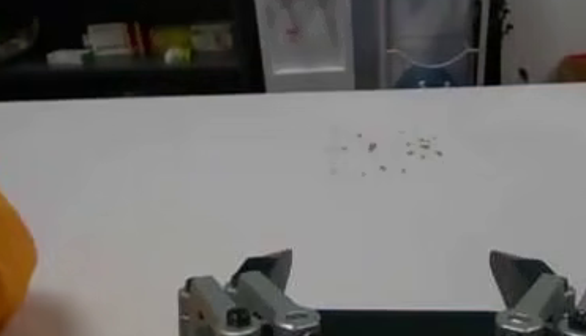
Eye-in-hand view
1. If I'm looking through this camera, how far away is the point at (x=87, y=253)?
0.443 meters
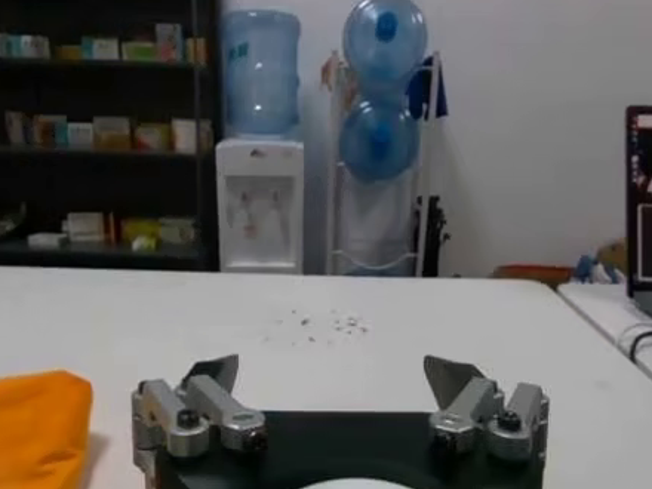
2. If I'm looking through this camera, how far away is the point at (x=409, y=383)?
0.453 meters
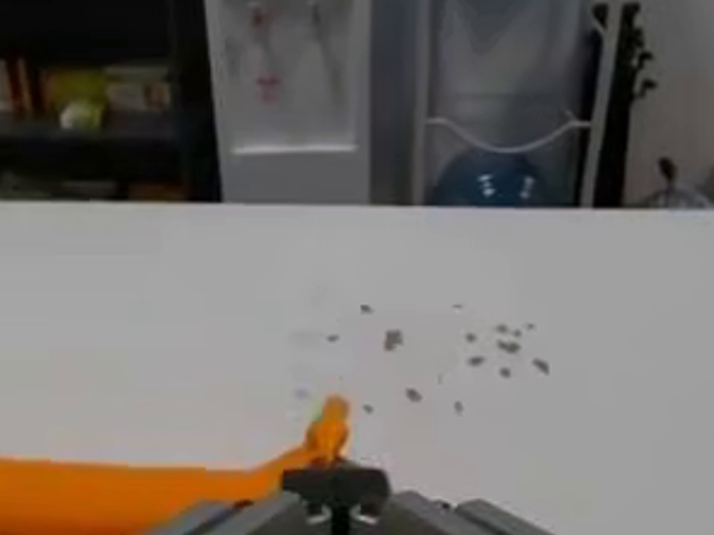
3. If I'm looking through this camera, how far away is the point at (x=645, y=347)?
0.385 meters
